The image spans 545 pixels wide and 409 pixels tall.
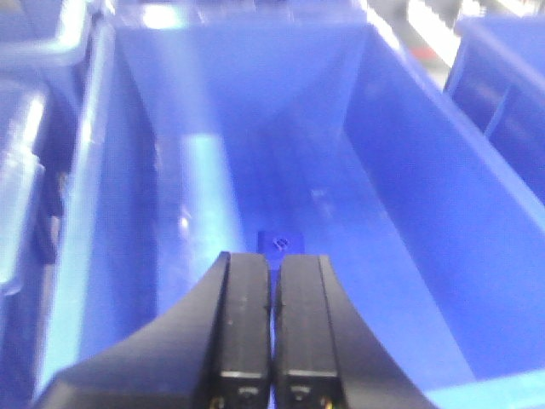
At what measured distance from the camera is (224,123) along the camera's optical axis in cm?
61.1

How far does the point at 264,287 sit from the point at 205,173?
18.67 inches

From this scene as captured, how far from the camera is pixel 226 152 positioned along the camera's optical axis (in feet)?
1.976

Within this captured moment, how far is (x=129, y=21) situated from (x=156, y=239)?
259 mm

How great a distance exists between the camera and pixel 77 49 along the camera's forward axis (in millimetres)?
414

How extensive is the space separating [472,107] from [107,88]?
455mm

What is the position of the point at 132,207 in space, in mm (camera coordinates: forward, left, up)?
(439, 135, -23)

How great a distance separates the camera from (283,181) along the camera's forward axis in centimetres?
57.0

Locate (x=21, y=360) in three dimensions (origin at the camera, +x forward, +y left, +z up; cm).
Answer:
(32.0, 18.2, -13.2)

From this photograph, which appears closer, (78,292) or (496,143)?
(78,292)

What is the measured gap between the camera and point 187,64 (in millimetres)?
539

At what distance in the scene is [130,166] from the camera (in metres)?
0.456

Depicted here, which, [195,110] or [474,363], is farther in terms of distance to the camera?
[195,110]

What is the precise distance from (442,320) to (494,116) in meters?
0.258

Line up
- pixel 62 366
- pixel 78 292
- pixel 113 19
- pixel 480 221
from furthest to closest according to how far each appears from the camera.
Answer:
1. pixel 113 19
2. pixel 480 221
3. pixel 78 292
4. pixel 62 366

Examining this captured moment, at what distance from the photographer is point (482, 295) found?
37.5 cm

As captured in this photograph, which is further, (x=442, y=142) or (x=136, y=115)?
(x=136, y=115)

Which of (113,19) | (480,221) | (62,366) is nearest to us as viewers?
(62,366)

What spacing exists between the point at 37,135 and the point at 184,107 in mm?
245

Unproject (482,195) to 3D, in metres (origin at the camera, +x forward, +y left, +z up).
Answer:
(0.366, -0.190, -0.009)

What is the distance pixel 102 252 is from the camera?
297 millimetres

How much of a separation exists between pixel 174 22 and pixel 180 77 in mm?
68

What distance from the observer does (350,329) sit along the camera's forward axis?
85 mm
